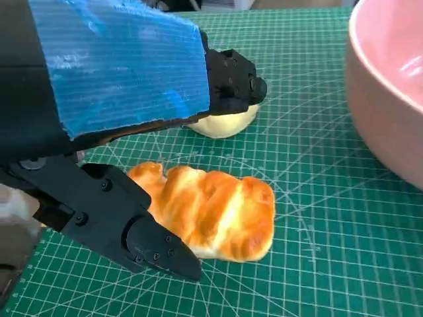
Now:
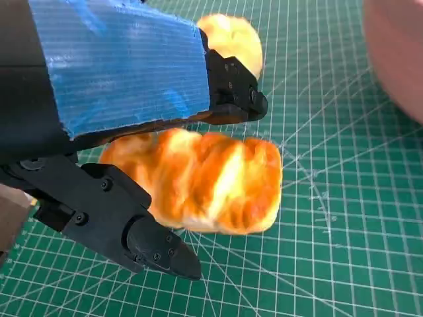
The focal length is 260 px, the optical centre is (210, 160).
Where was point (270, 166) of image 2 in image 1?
[265, 204]
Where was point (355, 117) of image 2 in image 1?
[337, 158]
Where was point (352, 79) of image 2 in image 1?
[336, 122]
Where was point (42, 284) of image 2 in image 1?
[55, 304]
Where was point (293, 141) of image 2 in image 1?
[284, 178]
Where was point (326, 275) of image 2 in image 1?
[311, 299]
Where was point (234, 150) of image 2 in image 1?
[234, 189]
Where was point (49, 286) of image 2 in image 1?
[62, 305]
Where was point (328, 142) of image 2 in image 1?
[314, 180]
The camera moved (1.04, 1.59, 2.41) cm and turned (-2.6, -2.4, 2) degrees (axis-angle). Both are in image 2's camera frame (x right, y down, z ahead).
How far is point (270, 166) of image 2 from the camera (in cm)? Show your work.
Match in image 1: (265, 204)
Lens distortion: small
Corrected for the turn = (265, 204) rotated by (2.6, 2.4, -2) degrees = (277, 190)
Disparity in y = 190 − 166 = 24 px
Pixels from centre = 190 − 160 = 30 px
Depth = (focal length × move down − pixels from centre × move ahead) / disparity = (260 × 1.59 − 30 × 2.41) / 24 = (413.4 − 72.3) / 24 = 341.1 / 24 = 14.2 cm
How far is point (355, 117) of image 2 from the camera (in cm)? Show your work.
Match in image 1: (337, 158)
Lens distortion: small
Corrected for the turn = (337, 158) rotated by (2.6, 2.4, -2) degrees = (351, 141)
Disparity in y = 141 − 117 = 24 px
Pixels from centre = 141 − 160 = -19 px
Depth = (focal length × move down − pixels from centre × move ahead) / disparity = (260 × 1.59 − (-19) × 2.41) / 24 = (413.4 − (-45.79)) / 24 = 459.19 / 24 = 19.1 cm
